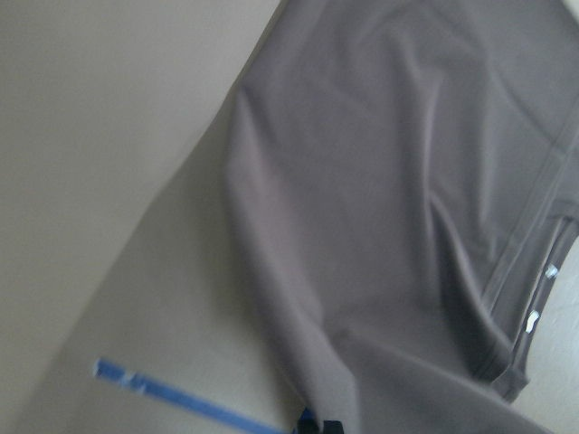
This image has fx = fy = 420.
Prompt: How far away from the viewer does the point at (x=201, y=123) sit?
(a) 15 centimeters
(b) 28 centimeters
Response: (b)

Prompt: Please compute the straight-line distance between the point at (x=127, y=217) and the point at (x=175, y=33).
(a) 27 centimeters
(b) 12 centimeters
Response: (b)

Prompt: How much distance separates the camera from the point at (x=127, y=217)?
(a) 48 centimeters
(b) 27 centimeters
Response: (b)

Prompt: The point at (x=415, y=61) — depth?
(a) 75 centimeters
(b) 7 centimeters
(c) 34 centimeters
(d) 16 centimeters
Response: (c)

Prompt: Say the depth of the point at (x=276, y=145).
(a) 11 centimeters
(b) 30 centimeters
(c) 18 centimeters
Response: (b)

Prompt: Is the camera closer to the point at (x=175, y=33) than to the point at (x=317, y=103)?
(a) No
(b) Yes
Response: (b)

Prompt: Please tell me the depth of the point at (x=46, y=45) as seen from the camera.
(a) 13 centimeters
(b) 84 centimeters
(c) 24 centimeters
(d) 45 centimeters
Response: (c)

